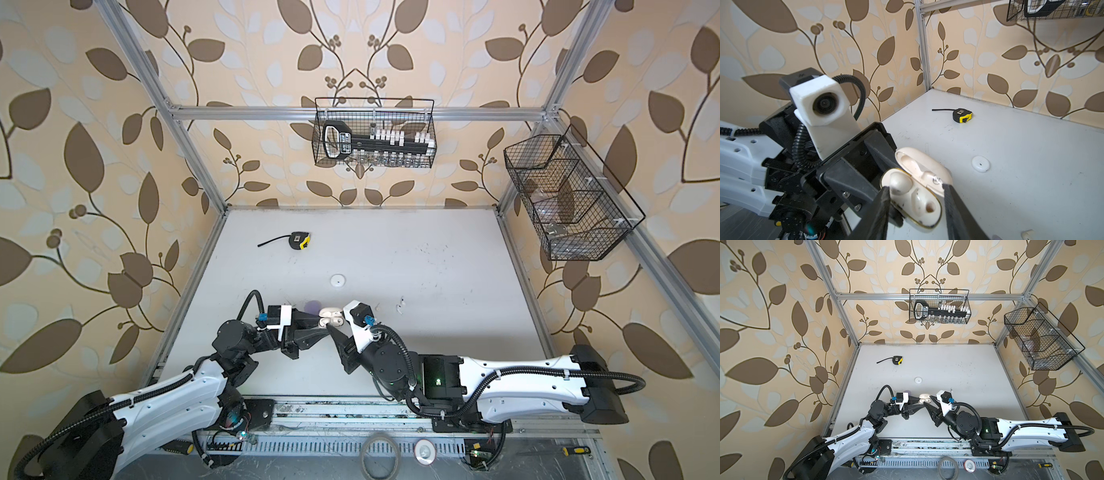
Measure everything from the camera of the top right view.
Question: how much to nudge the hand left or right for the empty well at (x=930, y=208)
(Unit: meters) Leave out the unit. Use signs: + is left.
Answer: -0.010

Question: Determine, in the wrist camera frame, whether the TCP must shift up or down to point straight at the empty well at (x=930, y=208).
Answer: down

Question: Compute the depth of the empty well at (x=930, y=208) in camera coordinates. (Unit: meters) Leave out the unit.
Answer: 0.099

